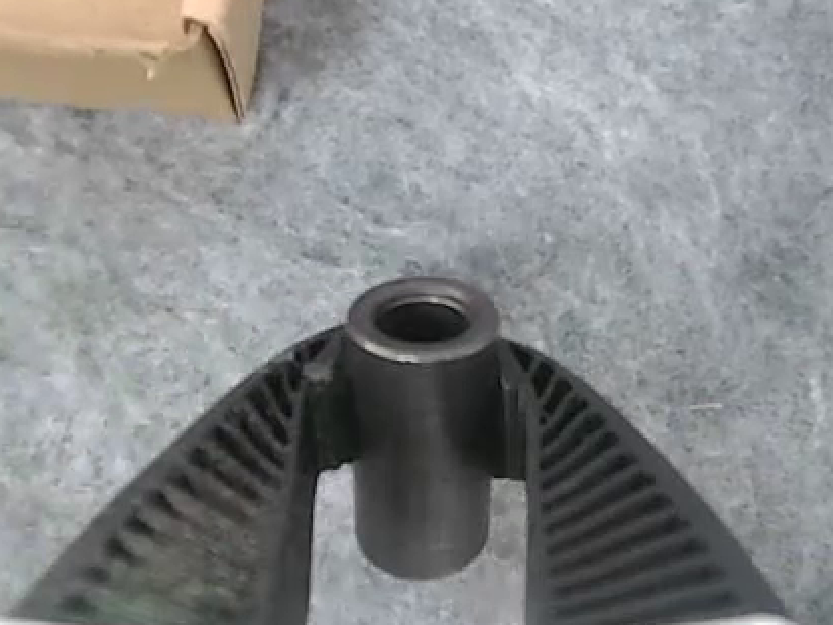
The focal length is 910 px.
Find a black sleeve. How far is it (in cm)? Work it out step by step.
Location: (418, 434)
Edge pixels: (413, 278), (428, 576)
Size in the image = √((428 − 413)² + (576 − 278)²) = 298 px
True size ≈ 4.0 cm
Distance from the camera = focal length × true size ÷ size in the image = 910 × 4.0 ÷ 298 = 12.2 cm
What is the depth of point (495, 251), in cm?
15.7
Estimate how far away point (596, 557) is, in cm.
8.9
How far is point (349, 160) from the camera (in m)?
0.160
